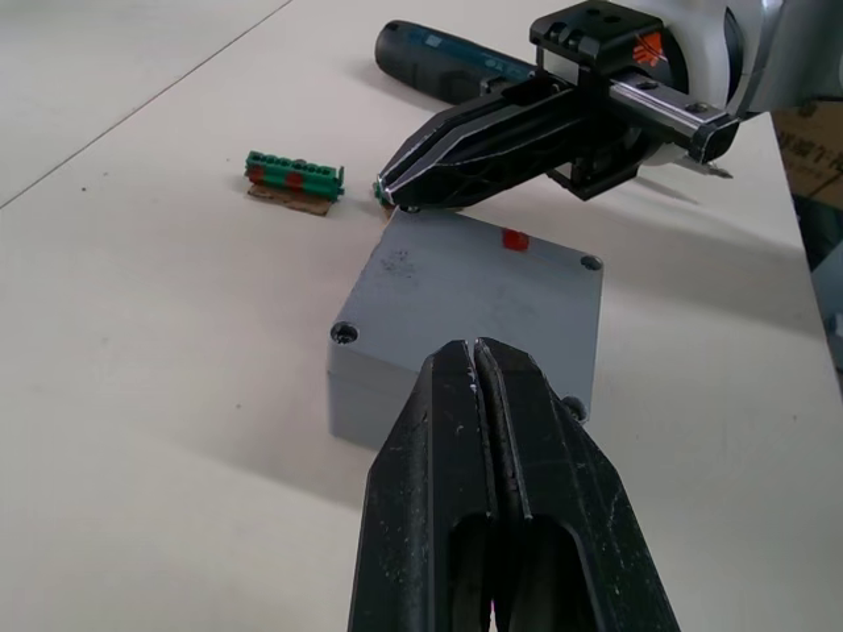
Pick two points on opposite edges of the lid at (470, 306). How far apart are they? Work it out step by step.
Actual span ≈ 8.0 cm
Edge pixels: (350, 296), (597, 317)
Apparent span = √((597 - 350)² + (317 - 296)²) = 248 px
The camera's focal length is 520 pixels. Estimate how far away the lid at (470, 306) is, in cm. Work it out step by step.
Depth = focal length × actual span / apparent span = 520 × 8.0 / 248 = 16.8 cm
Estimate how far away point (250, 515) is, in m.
0.17
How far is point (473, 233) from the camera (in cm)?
18.5
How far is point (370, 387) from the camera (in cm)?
15.8
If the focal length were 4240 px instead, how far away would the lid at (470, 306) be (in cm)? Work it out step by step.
Depth = focal length × actual span / apparent span = 4240 × 8.0 / 248 = 136.8 cm
